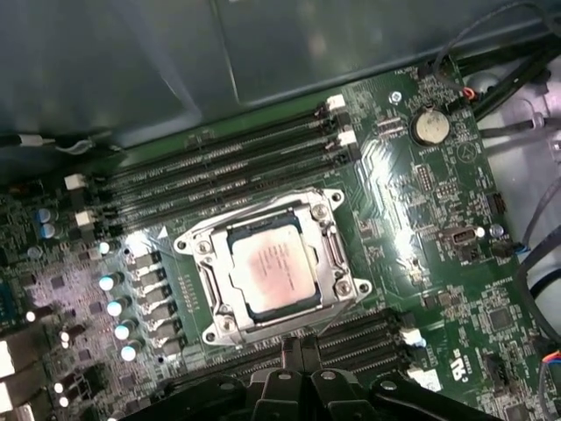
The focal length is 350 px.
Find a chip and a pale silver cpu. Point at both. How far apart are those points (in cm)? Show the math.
Chip: pixel (501, 320), depth ≈ 21.0 cm
Pale silver cpu: pixel (272, 259), depth ≈ 19.7 cm
Gap in the image plane ≈ 14.5 cm
Depth gap = 21.0 - 19.7 = 1.3 cm
Distance = sqrt(gap in the image plane^2 + depth gap^2) = sqrt(14.5^2 + 1.3^2) = 14.6 cm
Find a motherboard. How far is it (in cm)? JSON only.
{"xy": [339, 214], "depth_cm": 20.7}
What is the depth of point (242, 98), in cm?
18.7
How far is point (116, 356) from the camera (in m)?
0.202
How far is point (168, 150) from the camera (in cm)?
20.3
